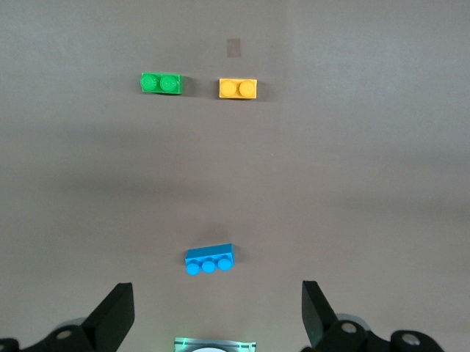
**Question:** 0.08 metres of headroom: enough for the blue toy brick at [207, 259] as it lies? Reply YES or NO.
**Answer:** YES

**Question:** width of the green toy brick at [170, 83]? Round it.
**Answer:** The true width of the green toy brick at [170, 83] is 0.03 metres.

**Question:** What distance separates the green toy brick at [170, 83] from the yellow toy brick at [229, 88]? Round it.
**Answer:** The actual distance between the green toy brick at [170, 83] and the yellow toy brick at [229, 88] is close to 0.10 metres.

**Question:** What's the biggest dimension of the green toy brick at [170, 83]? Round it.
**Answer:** The maximum extent of the green toy brick at [170, 83] is roughly 0.07 metres.

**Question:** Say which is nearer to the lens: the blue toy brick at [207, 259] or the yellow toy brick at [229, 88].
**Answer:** Weighing the blue toy brick at [207, 259] against the yellow toy brick at [229, 88] for camera distance, the nearer is the yellow toy brick.

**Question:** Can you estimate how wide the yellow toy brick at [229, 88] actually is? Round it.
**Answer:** The estimated width of the yellow toy brick at [229, 88] is 0.03 metres.

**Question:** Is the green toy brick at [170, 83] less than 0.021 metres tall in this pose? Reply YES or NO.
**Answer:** NO

